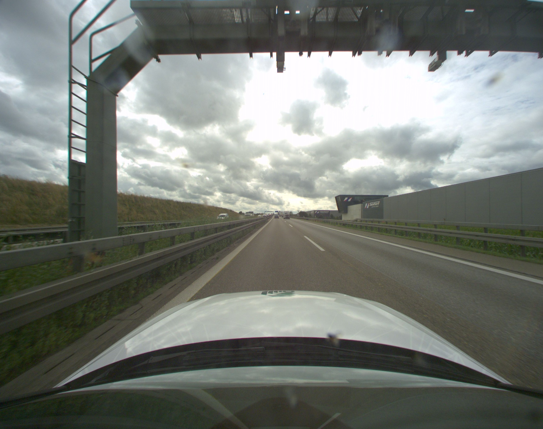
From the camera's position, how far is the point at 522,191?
48.9 metres

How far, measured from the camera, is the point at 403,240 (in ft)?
38.8

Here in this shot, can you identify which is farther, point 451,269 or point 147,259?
point 451,269

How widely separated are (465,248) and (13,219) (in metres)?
32.6

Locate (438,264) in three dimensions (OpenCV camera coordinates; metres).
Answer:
(4.92, 1.51, 6.14)

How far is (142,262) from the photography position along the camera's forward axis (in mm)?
3821

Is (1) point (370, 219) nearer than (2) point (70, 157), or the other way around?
(2) point (70, 157)

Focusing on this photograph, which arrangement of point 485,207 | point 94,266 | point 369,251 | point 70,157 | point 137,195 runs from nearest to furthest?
point 94,266 < point 70,157 < point 369,251 < point 137,195 < point 485,207

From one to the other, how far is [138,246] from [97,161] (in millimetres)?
1923

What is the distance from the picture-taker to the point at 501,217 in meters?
53.3

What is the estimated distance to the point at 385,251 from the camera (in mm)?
8307

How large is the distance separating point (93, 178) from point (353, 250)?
8415 millimetres

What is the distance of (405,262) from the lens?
6372mm

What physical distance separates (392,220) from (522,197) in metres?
60.4

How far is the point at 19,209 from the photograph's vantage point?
63.0 ft

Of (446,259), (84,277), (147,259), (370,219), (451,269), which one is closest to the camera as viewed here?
(84,277)

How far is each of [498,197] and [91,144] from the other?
265 ft

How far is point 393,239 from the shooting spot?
12.3 metres

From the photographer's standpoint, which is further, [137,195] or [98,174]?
[137,195]

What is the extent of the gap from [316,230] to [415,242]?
31.1 ft

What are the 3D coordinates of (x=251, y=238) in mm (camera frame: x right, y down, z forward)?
(-1575, 1643, 13236)

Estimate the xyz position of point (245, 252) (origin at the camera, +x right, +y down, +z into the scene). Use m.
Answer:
(-1.23, 1.60, 8.33)

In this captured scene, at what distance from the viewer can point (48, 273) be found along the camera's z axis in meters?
2.61
